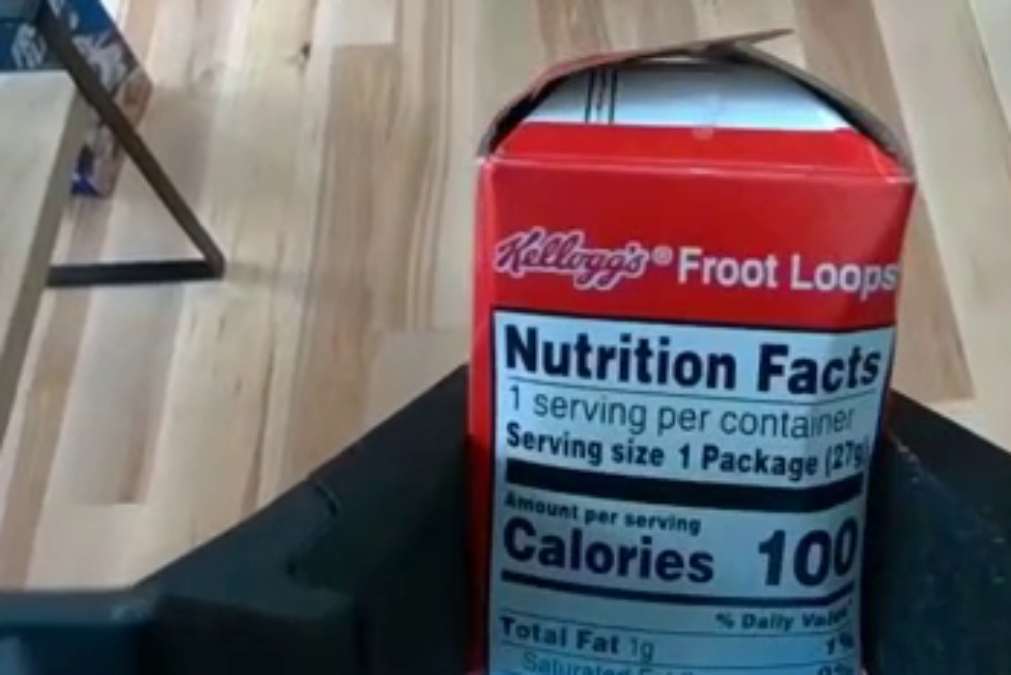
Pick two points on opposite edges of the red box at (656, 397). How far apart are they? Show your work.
Real size ≈ 3.6 cm
Edge pixels: (473, 392), (881, 405)
Size in pixels = √((881 − 473)² + (405 − 392)²) = 408 px
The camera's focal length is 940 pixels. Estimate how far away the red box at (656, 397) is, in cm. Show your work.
Distance = focal length × real size ÷ size in pixels = 940 × 3.6 ÷ 408 = 8.3 cm
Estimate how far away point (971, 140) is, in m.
0.477
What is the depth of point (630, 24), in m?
0.518
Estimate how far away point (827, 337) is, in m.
0.079
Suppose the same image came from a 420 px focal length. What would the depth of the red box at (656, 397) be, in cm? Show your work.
Distance = focal length × real size ÷ size in pixels = 420 × 3.6 ÷ 408 = 3.7 cm
